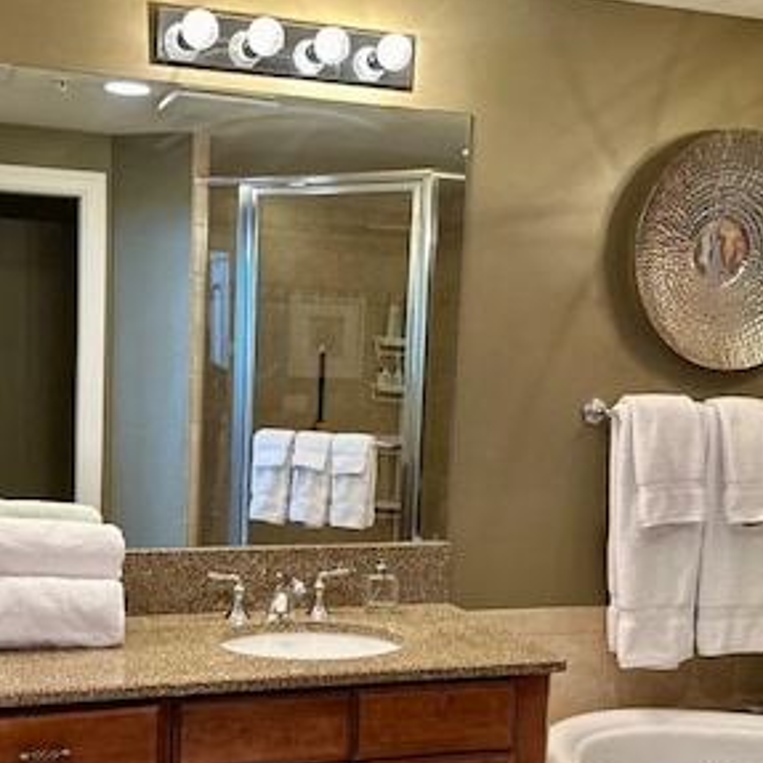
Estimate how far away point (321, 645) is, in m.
2.57
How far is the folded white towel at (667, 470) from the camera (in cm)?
284.6
